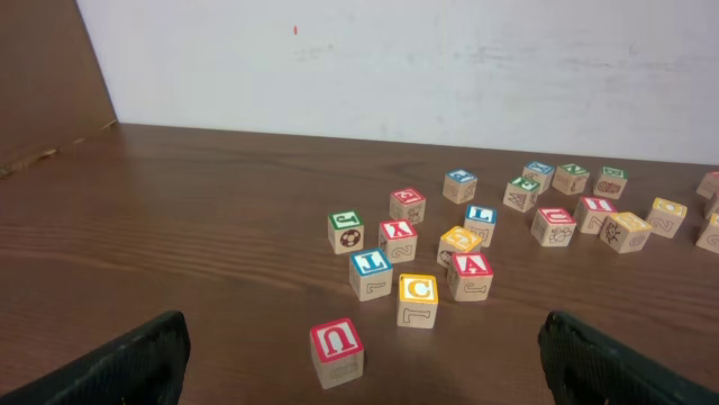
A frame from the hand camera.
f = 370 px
Would a 0.06 m slot accommodate the blue-lettered wooden cube @ <461, 180> widthwise? (Y/N)
Answer: Y.
Tell me the distance between the camera and the blue-lettered wooden cube @ <461, 180>.
Answer: 0.444 m.
